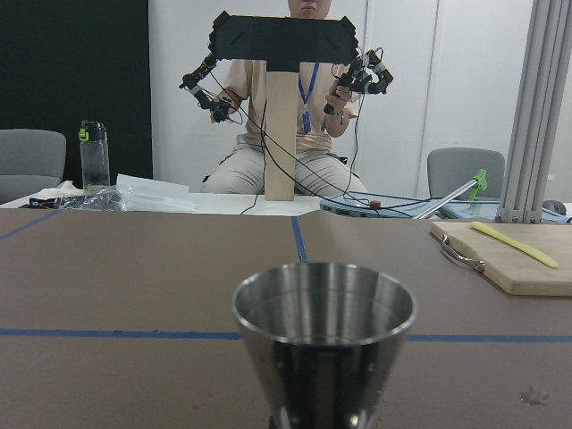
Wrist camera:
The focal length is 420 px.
the depth at the surface at 454,278?
Answer:
47.5 cm.
Camera distance of the surface at 271,178?
Answer:
131.1 cm.
The surface at 191,138 is less than 470 cm from camera, true?
Answer:
Yes.
the surface at 383,203 further than 300 cm from cam
Answer:
No.
